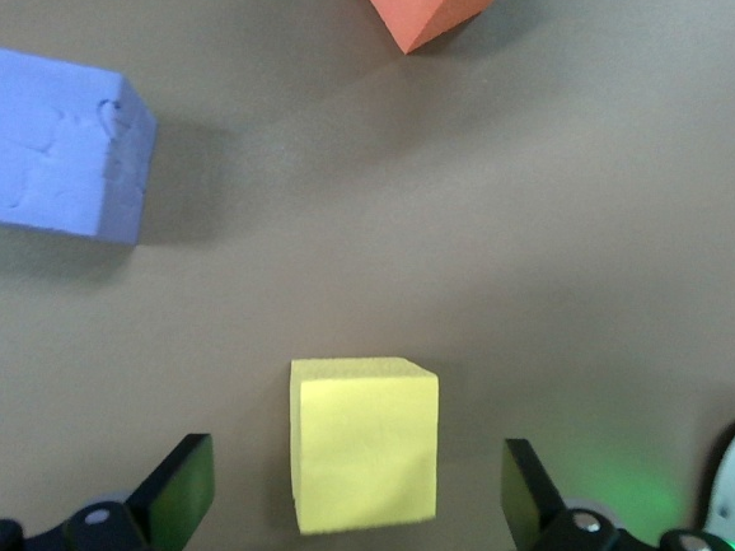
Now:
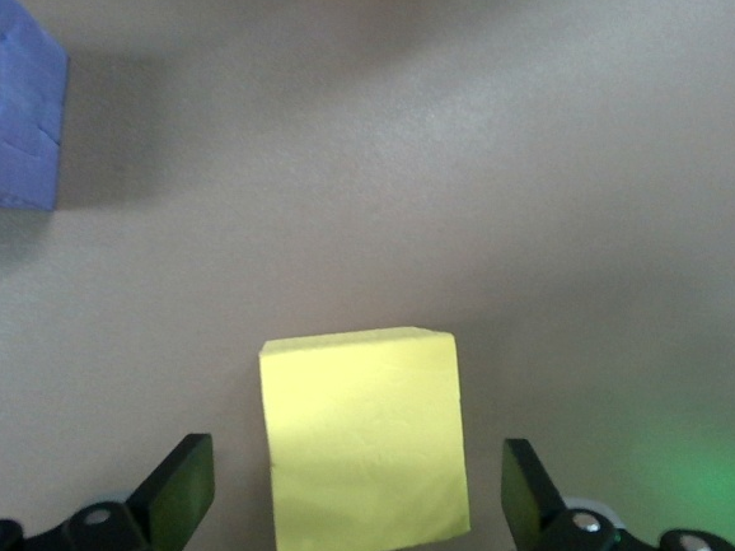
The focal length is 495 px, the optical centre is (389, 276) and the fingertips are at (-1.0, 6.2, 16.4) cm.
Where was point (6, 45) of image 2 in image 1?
[130, 132]
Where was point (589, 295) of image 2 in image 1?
[541, 344]
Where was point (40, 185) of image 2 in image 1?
[131, 227]
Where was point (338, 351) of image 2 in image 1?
[355, 383]
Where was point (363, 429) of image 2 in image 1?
[367, 438]
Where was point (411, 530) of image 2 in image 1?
[394, 512]
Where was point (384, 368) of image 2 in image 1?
[386, 396]
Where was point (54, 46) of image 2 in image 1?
[150, 119]
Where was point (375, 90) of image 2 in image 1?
[394, 169]
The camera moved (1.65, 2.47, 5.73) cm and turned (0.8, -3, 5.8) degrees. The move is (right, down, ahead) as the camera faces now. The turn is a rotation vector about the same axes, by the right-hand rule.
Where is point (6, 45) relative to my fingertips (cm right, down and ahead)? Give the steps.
Same point in image 1: (130, 132)
Lens distortion: small
With the camera's turn undone = (130, 132) rotated by (-0.8, 3, -5.8) degrees = (151, 168)
Parallax in x = 151 − 6 = 145 px
Pixels from centre = 151 − 389 = -238 px
Depth = (focal length × move right − pixels from centre × move ahead) / parallax = (495 × 1.65 − (-238) × 5.73) / 145 = (816.75 − (-1363.74)) / 145 = 2180.49 / 145 = 15.0 cm
Right of the camera = (x − centre x) × depth / focal length = (6 − 389) × 15.0 / 495 = -11.6 cm
Down from the camera = (y − centre y) × depth / focal length = (45 − 276) × 15.0 / 495 = -7.0 cm
From the fingertips = (right, down, depth) − fingertips = (-11.6, -7.0, 15.0) − (-1.0, 6.2, 16.4) = (-10.6, -13.2, -1.4) cm
Between the fingers? no
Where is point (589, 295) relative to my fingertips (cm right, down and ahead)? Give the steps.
Same point in image 1: (541, 344)
Lens distortion: small
With the camera's turn undone = (541, 344) rotated by (-0.8, 3, -5.8) degrees = (577, 335)
Parallax in y = 335 − 295 = 40 px
Pixels from centre = 335 − 276 = 59 px
Depth = (focal length × move down − pixels from centre × move ahead) / parallax = (495 × 2.47 − 59 × 5.73) / 40 = (1222.65 − 338.07) / 40 = 884.58 / 40 = 22.1 cm
Right of the camera = (x − centre x) × depth / focal length = (589 − 389) × 22.1 / 495 = 8.9 cm
Down from the camera = (y − centre y) × depth / focal length = (295 − 276) × 22.1 / 495 = 0.8 cm
From the fingertips = (right, down, depth) − fingertips = (8.9, 0.8, 22.1) − (-1.0, 6.2, 16.4) = (9.9, -5.4, 5.7) cm
Between the fingers? no
